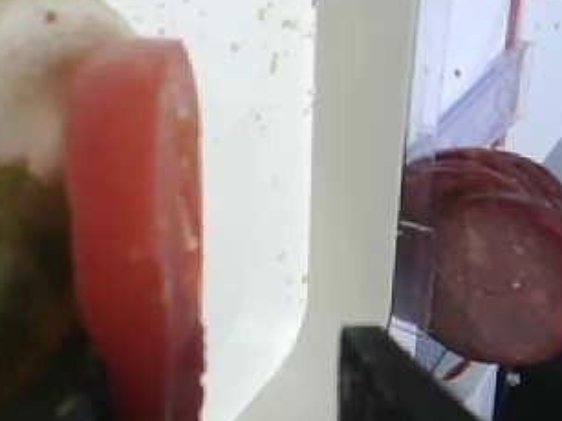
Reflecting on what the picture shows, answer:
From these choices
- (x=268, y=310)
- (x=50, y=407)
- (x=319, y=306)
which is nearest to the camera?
(x=50, y=407)

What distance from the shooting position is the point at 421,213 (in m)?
0.266

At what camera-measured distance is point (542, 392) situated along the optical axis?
0.455 m

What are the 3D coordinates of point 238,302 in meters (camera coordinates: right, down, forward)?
(-0.011, 0.024, 0.237)

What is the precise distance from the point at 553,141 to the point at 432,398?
1.554 ft

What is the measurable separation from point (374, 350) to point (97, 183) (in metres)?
0.038

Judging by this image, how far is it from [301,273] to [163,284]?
163 mm

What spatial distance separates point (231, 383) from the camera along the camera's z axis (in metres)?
0.246

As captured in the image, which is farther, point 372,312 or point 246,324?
point 372,312

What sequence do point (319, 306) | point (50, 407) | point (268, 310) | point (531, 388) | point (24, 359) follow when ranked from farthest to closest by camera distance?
point (531, 388)
point (319, 306)
point (268, 310)
point (24, 359)
point (50, 407)

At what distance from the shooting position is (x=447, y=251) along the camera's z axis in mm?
271

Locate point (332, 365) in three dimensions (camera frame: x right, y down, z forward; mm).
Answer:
(15, 47, 277)

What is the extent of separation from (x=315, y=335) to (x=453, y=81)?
0.126 m

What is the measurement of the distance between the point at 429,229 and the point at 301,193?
43 millimetres

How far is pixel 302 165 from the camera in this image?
0.816ft

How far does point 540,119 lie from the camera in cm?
50.0

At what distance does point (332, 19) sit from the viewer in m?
0.230

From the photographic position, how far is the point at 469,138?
0.371 meters

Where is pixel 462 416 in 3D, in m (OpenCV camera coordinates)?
(0.018, 0.021, 0.093)

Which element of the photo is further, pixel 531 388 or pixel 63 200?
pixel 531 388

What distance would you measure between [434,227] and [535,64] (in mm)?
216

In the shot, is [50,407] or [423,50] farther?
[423,50]

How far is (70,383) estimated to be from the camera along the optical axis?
3.85 inches
